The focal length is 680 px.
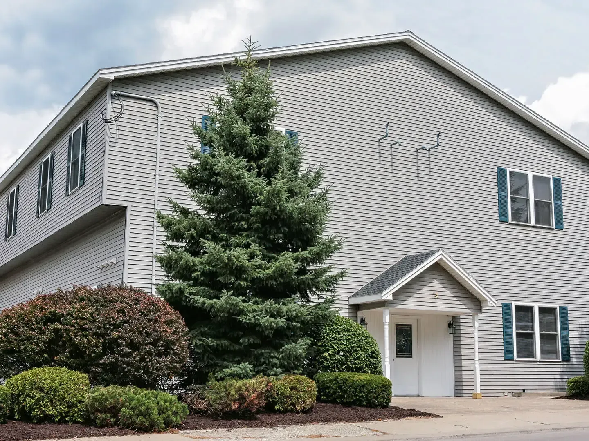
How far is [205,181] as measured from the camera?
47.8ft

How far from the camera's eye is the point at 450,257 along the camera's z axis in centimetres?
1939

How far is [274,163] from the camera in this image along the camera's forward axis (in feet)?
47.6

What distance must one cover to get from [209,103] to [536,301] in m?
11.9

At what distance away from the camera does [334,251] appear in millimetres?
14332

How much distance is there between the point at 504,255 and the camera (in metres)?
21.4

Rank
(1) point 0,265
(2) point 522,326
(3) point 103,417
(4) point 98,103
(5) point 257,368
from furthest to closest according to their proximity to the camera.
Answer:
(1) point 0,265 → (2) point 522,326 → (4) point 98,103 → (5) point 257,368 → (3) point 103,417

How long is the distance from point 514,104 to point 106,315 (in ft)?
51.8

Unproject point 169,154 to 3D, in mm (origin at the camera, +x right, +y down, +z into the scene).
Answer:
(-3119, -1640, 17144)

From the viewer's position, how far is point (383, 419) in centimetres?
1312

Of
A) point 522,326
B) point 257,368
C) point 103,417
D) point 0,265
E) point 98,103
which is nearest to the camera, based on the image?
point 103,417

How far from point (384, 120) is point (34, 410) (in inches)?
517

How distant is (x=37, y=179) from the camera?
22697mm

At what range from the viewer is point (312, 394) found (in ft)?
43.3

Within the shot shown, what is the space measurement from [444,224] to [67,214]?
433 inches

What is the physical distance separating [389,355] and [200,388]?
7.47m

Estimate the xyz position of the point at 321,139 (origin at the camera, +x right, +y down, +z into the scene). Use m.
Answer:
(0.76, -2.29, 19.43)

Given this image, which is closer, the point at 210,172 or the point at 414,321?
the point at 210,172

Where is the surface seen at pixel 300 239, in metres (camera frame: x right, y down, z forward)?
(0.12, 0.41, 14.51)

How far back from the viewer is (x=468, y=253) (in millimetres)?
20950

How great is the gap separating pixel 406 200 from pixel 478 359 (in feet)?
16.7

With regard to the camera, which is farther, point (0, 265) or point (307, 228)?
point (0, 265)

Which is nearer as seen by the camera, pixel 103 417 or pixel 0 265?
pixel 103 417
